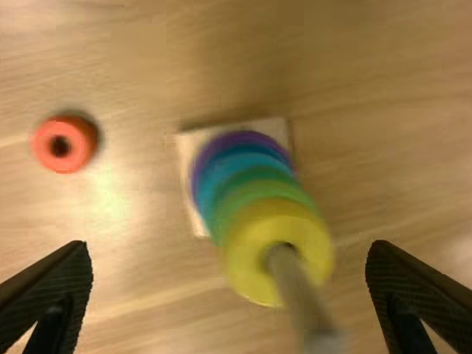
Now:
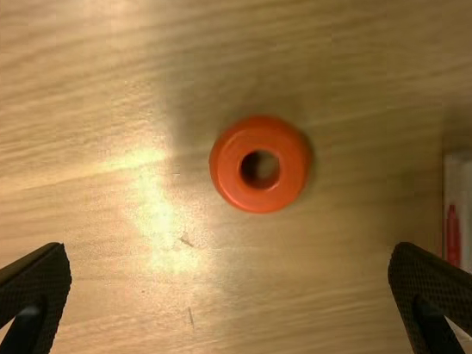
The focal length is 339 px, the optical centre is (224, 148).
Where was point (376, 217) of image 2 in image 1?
[145, 172]
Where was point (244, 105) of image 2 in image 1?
[54, 108]
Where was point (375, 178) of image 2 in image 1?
[140, 149]
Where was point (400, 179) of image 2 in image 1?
[155, 148]
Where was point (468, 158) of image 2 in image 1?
[182, 133]
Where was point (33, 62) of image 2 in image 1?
out of view
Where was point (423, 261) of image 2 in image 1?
on the gripper
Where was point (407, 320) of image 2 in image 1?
on the gripper
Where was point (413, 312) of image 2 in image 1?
on the gripper
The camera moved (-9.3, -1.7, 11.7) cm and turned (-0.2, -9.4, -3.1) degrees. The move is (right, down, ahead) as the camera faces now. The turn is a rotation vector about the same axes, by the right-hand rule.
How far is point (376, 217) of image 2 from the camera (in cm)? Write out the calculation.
Same point in image 1: (145, 172)
Lens distortion: small
With the camera's turn undone = (145, 172) rotated by (0.2, 9.4, 3.1) degrees = (201, 168)
Parallax in x = 201 - 376 = -175 px
Pixels from centre = 201 - 224 = -23 px
Depth = (focal length * move right - pixels from centre * move ahead) / parallax = (339 * (-9.3) - (-23) * 11.7) / (-175) = (-3152.7 - (-269.1)) / (-175) = -2883.6 / (-175) = 16.5 cm
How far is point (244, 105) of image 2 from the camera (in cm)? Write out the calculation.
Same point in image 1: (54, 108)
Lens distortion: small
With the camera's turn undone = (54, 108) rotated by (0.2, 9.4, 3.1) degrees = (121, 102)
Parallax in x = 121 - 244 = -123 px
Pixels from centre = 121 - 224 = -103 px
Depth = (focal length * move right - pixels from centre * move ahead) / parallax = (339 * (-9.3) - (-103) * 11.7) / (-123) = (-3152.7 - (-1205.1)) / (-123) = -1947.6 / (-123) = 15.8 cm
